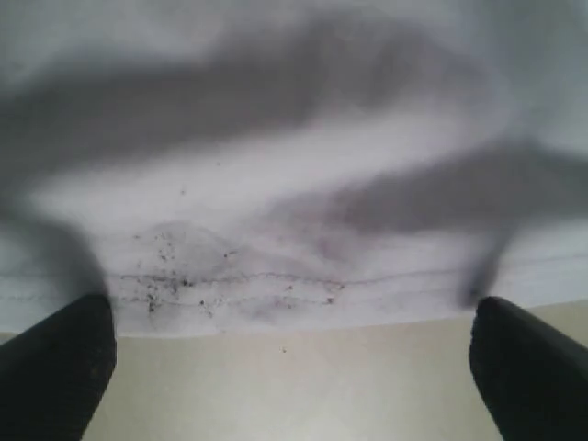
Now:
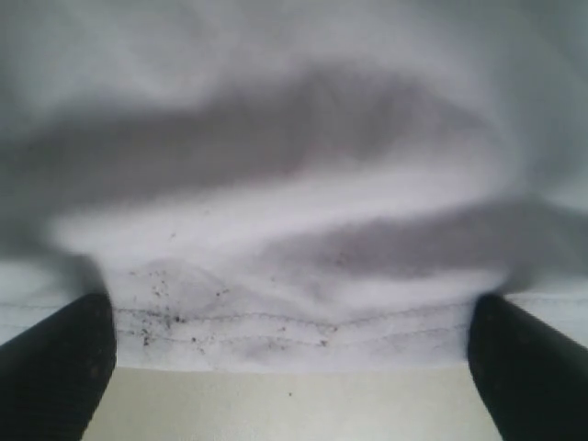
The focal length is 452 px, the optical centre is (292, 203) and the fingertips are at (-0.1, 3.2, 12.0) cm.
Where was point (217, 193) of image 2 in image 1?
[222, 149]
